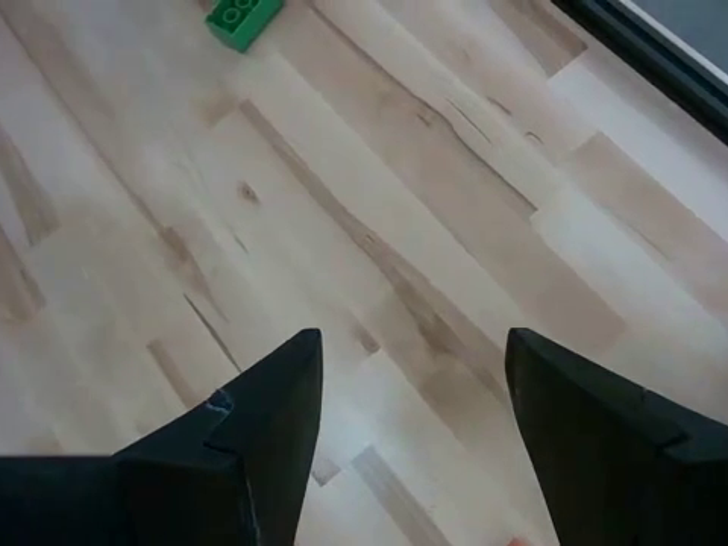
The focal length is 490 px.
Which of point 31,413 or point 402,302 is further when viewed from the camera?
point 31,413

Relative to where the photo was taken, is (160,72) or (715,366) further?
(160,72)

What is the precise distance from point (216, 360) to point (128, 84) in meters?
0.251

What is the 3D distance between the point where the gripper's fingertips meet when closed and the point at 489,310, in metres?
0.232

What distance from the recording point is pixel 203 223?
37.8 centimetres

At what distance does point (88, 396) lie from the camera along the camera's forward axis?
1.179 ft

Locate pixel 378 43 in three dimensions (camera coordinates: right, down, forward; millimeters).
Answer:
(12, -184, 391)

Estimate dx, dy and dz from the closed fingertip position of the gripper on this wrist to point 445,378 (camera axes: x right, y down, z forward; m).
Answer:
(0.040, 0.052, 0.215)

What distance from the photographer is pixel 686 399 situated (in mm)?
298

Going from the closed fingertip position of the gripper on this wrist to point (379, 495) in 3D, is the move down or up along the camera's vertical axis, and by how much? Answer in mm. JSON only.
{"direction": "down", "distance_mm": 124}

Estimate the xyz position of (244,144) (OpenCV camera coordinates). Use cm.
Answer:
(-9.3, -10.0, 38.8)

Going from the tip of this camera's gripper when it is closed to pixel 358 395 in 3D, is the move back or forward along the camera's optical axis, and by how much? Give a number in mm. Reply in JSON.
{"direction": "forward", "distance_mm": 221}

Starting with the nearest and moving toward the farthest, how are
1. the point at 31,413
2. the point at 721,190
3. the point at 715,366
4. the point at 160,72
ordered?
the point at 715,366
the point at 721,190
the point at 31,413
the point at 160,72

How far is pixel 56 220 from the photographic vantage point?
1.307 feet

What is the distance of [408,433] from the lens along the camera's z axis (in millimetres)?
320

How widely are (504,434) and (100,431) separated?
278 mm

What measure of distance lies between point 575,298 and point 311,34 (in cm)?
29.2

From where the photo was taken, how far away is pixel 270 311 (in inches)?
13.90

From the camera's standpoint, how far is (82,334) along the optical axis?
1.219 feet

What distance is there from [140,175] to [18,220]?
107mm

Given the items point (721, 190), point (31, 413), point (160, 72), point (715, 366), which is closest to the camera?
point (715, 366)

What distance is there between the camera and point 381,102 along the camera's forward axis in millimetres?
379

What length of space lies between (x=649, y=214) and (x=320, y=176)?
0.767 feet

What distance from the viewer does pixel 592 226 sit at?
332 millimetres

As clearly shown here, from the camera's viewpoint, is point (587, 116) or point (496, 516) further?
point (587, 116)

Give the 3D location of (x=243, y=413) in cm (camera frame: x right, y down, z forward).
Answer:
(-1.6, 1.9, 6.8)

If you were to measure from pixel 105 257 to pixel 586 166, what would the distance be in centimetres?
36.4
